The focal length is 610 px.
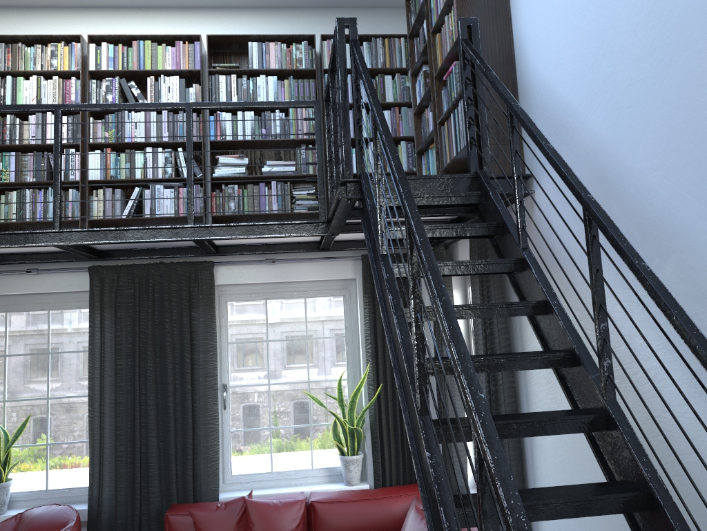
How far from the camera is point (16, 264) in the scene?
15.4ft

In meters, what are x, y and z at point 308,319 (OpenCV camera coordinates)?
(-0.37, 0.64, 5.01)

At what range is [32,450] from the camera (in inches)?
184

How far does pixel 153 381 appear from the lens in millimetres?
4583

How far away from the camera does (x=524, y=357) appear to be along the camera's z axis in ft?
6.56

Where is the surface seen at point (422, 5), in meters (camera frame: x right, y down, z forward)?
(0.44, -1.52, 3.96)

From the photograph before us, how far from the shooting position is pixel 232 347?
4918 millimetres

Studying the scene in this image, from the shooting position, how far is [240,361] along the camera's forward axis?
4.91 meters

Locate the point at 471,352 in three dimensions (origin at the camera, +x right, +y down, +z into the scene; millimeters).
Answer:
(878, 834, 4561)

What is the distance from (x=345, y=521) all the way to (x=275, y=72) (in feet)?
11.2

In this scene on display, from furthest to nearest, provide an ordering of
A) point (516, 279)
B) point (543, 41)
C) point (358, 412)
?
point (358, 412)
point (543, 41)
point (516, 279)

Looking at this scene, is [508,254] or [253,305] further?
[253,305]

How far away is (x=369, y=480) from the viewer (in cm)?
475

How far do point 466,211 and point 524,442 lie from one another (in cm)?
131

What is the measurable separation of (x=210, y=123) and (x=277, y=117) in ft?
1.68

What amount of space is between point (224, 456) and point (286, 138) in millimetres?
2524

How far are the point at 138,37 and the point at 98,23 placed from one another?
20.4 inches

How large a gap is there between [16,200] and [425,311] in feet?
12.9

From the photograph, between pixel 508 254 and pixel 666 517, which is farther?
pixel 508 254

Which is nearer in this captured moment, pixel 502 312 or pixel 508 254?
pixel 502 312

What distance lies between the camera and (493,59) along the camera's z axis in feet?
10.4

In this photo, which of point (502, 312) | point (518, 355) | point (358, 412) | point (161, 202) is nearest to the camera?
point (518, 355)

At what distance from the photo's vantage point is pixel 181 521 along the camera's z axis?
165 inches
